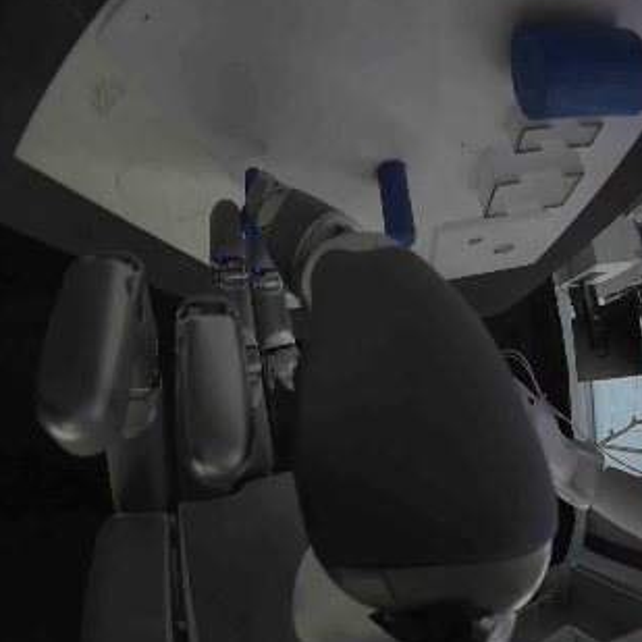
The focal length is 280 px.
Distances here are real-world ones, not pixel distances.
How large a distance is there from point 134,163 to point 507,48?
0.657 feet

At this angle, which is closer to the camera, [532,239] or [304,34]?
[304,34]

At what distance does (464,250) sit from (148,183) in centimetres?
28.6

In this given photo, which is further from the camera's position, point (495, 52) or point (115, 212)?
point (115, 212)

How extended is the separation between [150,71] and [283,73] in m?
0.051

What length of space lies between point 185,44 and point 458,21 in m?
0.102

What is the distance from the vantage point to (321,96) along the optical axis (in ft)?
0.323

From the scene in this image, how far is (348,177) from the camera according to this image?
0.480 ft

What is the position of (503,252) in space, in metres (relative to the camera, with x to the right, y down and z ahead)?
(0.207, -0.060, 0.272)

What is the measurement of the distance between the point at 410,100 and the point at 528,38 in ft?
0.181

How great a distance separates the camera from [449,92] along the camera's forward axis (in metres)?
0.109

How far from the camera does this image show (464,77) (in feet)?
0.329

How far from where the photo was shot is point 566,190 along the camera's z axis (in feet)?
0.455

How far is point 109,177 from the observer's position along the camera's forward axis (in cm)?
13.6

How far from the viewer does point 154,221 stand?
7.44 inches

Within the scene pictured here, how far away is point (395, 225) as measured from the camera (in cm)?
13.3

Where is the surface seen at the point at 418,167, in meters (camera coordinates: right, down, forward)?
(0.055, -0.068, 0.141)

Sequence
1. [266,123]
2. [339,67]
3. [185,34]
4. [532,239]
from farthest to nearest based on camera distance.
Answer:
[532,239] → [266,123] → [339,67] → [185,34]

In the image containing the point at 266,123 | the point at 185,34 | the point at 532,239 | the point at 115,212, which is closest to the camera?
the point at 185,34

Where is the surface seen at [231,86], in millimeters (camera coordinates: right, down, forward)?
(-35, -72, 89)

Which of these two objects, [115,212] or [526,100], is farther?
[115,212]

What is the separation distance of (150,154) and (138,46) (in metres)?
0.073

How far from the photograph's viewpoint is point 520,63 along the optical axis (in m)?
0.077
